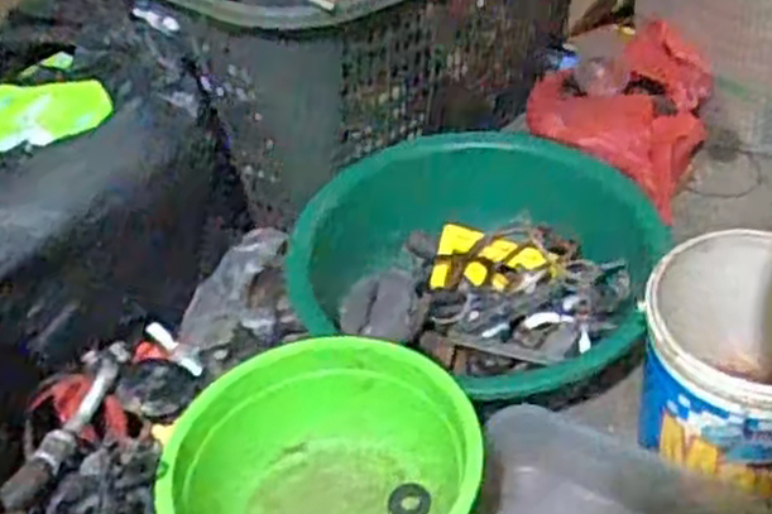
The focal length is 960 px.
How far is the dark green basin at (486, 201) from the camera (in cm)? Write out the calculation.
Edge pixels: (285, 251), (666, 251)
Physical size ≈ 38.6 cm
Apparent size = 666 − 285 = 381 px
Depth = focal length × physical size ÷ apparent size = 960 × 38.6 ÷ 381 = 97.3 cm
